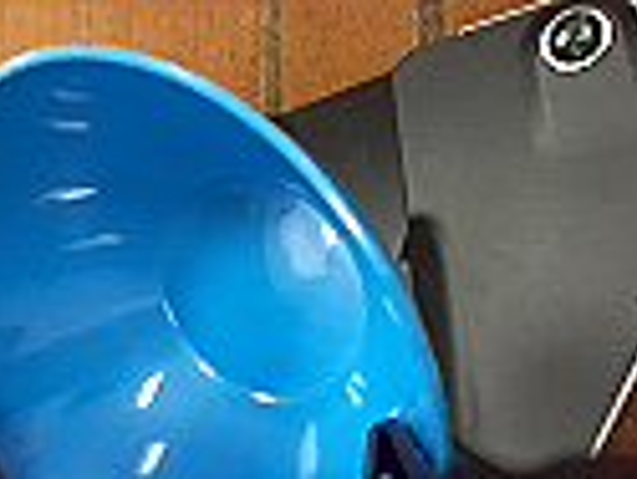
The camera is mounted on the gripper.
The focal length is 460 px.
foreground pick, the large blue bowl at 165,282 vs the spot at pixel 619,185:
the large blue bowl at 165,282
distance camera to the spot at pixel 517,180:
407mm
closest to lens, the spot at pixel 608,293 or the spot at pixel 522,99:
the spot at pixel 608,293
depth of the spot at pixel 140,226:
176mm
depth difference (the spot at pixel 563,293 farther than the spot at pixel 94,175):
218mm
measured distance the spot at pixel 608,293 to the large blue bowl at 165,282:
338mm
